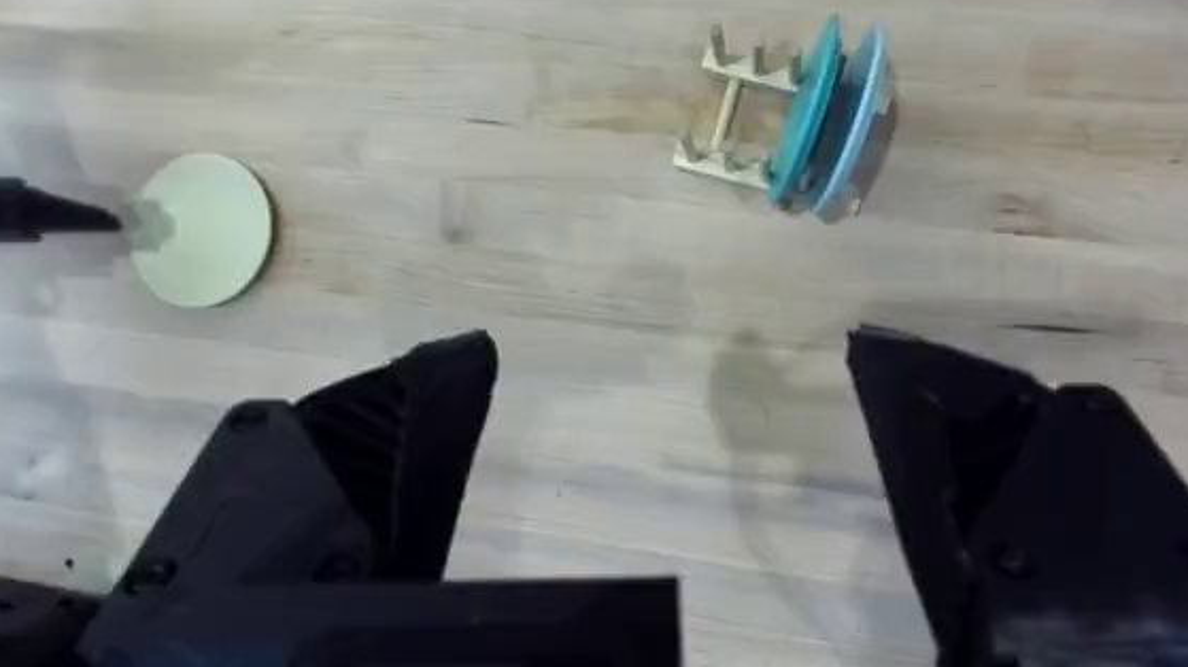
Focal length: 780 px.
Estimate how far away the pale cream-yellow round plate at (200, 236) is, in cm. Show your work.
Physical span ≈ 11.6 cm
Edges: (201, 154), (201, 306)
Span in the image = 306 − 154 = 152 px
Distance = focal length × physical span / span in the image = 780 × 11.6 / 152 = 59.5 cm
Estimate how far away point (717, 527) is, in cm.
51.5
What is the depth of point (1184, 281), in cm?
48.6
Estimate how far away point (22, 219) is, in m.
0.477
